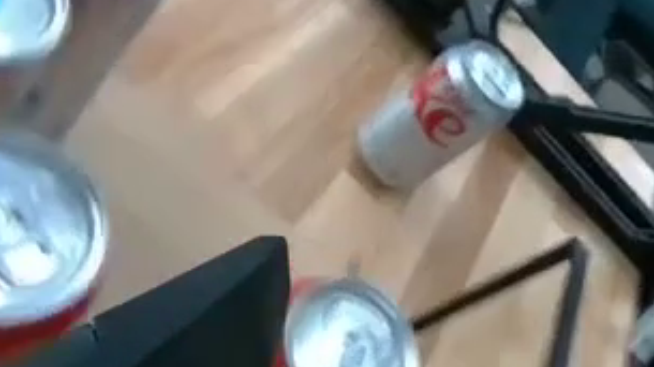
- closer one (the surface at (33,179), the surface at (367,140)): surface at (33,179)
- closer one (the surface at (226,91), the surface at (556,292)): surface at (226,91)
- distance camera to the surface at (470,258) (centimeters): 55.8
